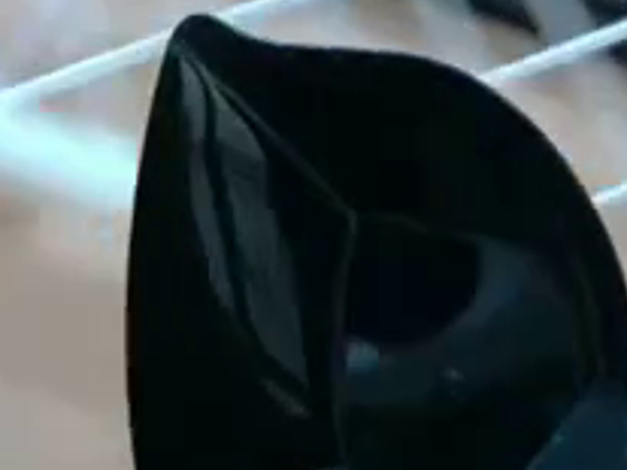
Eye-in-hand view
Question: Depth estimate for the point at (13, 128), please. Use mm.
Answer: 225

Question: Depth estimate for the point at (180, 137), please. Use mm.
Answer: 150

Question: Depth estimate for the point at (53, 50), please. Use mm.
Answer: 400

